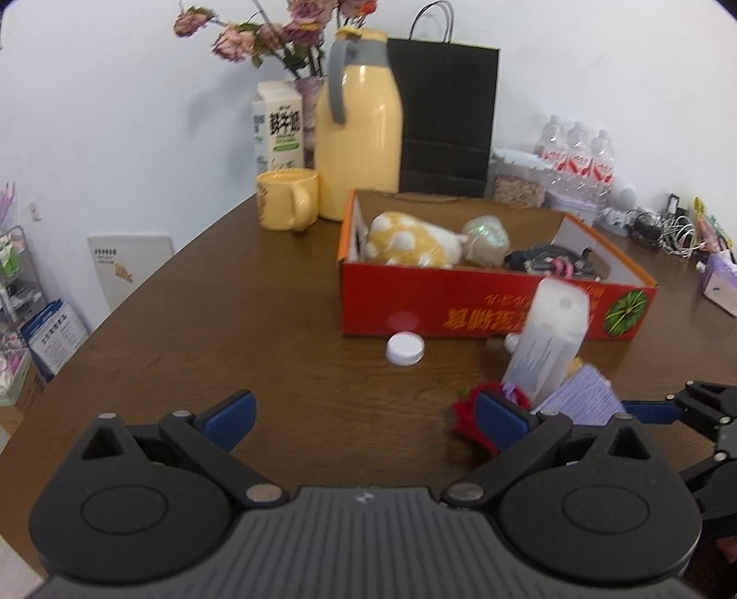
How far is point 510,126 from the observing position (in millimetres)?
617

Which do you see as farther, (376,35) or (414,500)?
(376,35)

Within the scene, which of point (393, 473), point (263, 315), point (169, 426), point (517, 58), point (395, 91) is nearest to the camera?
point (169, 426)

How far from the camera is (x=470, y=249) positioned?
0.391m

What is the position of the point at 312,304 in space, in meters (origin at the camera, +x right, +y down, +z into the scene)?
(-0.053, -0.003, 0.337)

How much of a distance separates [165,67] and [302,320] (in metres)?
0.826

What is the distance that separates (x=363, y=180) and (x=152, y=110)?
2.220ft

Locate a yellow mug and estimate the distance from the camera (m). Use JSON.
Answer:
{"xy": [288, 198], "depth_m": 0.461}

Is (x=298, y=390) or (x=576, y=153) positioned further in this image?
(x=576, y=153)

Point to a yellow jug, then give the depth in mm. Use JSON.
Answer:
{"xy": [359, 124], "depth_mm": 442}

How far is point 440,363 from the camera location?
273mm

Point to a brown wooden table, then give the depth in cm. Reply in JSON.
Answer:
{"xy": [258, 322], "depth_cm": 30.9}

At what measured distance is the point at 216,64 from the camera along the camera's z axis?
604 mm

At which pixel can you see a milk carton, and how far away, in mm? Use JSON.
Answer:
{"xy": [278, 126], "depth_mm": 524}

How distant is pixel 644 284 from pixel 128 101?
3.819 feet

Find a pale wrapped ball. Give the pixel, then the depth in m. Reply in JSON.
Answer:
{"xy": [486, 235], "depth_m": 0.381}

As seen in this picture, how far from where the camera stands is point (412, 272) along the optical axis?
0.253 metres

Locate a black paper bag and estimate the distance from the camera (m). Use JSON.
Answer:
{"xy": [444, 115], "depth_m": 0.540}

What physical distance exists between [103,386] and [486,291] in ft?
1.086

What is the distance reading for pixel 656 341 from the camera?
29.9 cm

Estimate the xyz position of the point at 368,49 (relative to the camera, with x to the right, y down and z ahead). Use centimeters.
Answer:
(0.4, -37.7, 39.9)

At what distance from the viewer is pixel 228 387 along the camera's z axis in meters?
0.241

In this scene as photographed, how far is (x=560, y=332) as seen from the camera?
0.611 ft
